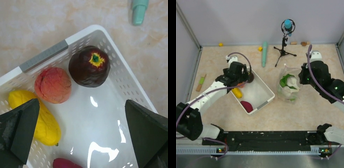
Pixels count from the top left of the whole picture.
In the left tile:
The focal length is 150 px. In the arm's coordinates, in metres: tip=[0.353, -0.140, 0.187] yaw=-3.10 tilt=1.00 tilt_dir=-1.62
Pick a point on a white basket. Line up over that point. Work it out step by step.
White basket: pixel (84, 33)
Going straight down, the gripper lands at: (70, 103)
Gap right in the picture ≈ 0.016 m
Gap up in the picture ≈ 0.108 m
Picture right, in the arm's axes = (cos(yaw), sin(yaw)) = (cos(-3.10), sin(-3.10)) = (-0.999, -0.042)
Picture up, in the arm's axes = (-sin(yaw), cos(yaw)) = (0.042, -0.999)
Move = gap right × picture right + gap up × picture up = 0.016 × (-0.999, -0.042) + 0.108 × (0.042, -0.999) = (-0.011, -0.109) m
New position = tip + move = (0.353, -0.140) + (-0.011, -0.109) = (0.342, -0.249) m
Length of the move = √((-0.011)² + (-0.109)²) = 0.110 m
Lined up already (within 0.02 m)? 0.110 ≥ 0.02, so no
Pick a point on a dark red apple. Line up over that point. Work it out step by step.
Dark red apple: pixel (89, 67)
Going straight down, the gripper lands at: (70, 103)
Gap right in the picture ≈ 0.023 m
Gap up in the picture ≈ 0.056 m
Picture right, in the arm's axes = (cos(yaw), sin(yaw)) = (cos(-3.10), sin(-3.10)) = (-0.999, -0.042)
Picture up, in the arm's axes = (-sin(yaw), cos(yaw)) = (0.042, -0.999)
Move = gap right × picture right + gap up × picture up = 0.023 × (-0.999, -0.042) + 0.056 × (0.042, -0.999) = (-0.021, -0.057) m
New position = tip + move = (0.353, -0.140) + (-0.021, -0.057) = (0.332, -0.197) m
Length of the move = √((-0.021)² + (-0.057)²) = 0.061 m
Lined up already (within 0.02 m)? 0.061 ≥ 0.02, so no
